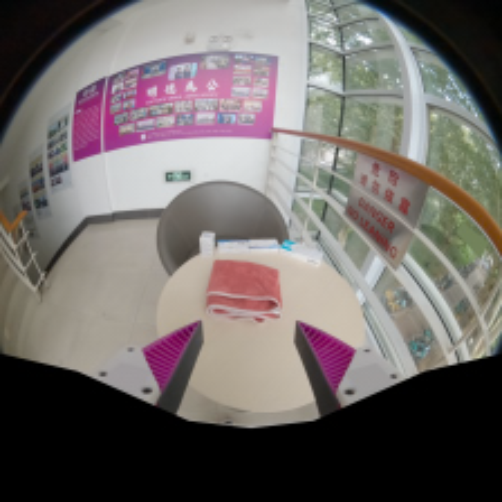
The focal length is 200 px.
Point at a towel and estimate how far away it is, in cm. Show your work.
Location: (236, 290)
Edge pixels: (209, 287), (278, 294)
Apparent size = sqrt((278 - 209)**2 + (294 - 287)**2) = 69 px
True size ~ 17.9 cm
Distance from the camera = focal length * true size / apparent size = 200 * 17.9 / 69 = 51.9 cm
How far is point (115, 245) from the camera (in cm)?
191.2
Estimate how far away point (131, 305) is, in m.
1.31
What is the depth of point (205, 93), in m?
1.61
